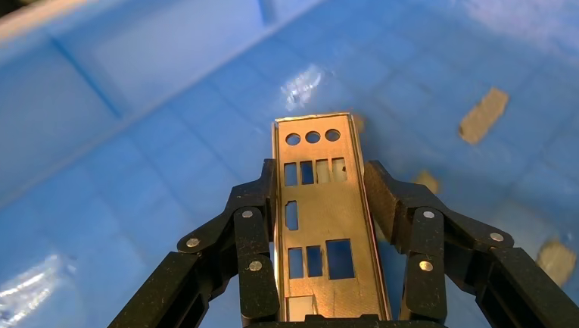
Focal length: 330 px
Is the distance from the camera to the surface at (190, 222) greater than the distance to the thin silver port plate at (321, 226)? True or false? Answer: True
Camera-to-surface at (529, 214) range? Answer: That's 164 mm.
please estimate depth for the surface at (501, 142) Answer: About 188 mm from the camera.
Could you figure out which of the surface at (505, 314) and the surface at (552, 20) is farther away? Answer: The surface at (552, 20).
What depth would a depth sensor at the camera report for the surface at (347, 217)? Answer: Its depth is about 156 mm.
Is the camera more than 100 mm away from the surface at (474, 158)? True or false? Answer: True
